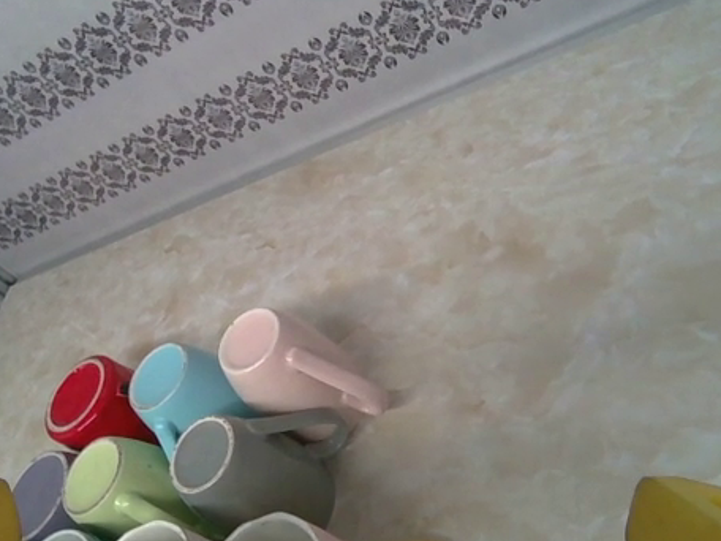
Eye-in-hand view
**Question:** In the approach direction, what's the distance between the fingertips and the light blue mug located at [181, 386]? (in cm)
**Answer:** 29.8 cm

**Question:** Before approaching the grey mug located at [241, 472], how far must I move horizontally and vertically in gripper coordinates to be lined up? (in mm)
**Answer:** 48 mm to the left, 204 mm down

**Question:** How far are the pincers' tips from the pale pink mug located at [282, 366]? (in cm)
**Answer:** 32.7 cm

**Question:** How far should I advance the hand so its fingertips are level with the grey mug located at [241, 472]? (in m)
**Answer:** 0.223 m

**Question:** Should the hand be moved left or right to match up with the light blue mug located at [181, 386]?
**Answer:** Left

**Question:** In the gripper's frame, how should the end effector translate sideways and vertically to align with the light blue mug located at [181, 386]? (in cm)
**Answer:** 9.9 cm to the left, 19.4 cm down

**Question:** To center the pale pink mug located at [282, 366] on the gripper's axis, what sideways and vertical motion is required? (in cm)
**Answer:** 2.5 cm to the left, 16.5 cm down

